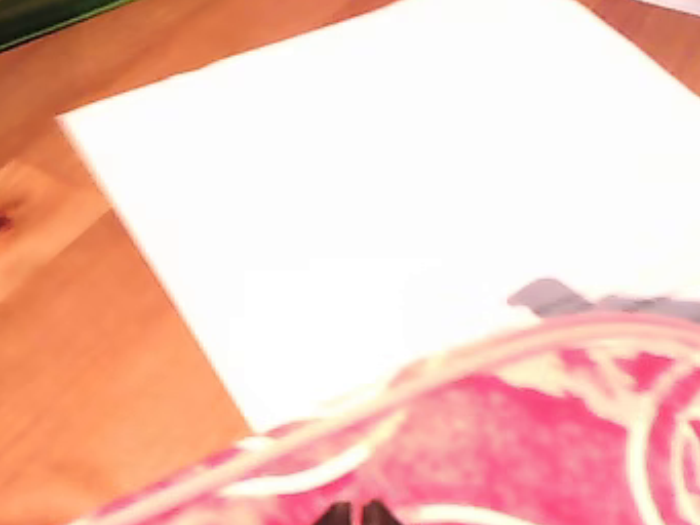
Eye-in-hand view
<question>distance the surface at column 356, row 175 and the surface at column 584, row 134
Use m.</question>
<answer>Roughly 0.085 meters.</answer>
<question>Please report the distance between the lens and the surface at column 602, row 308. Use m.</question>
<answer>0.279 meters or so.</answer>
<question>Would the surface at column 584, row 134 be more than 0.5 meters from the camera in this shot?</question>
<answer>no</answer>
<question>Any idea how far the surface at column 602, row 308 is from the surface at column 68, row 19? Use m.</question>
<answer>Best guess: 0.252 meters.</answer>
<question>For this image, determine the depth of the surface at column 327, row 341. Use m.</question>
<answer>0.270 meters.</answer>
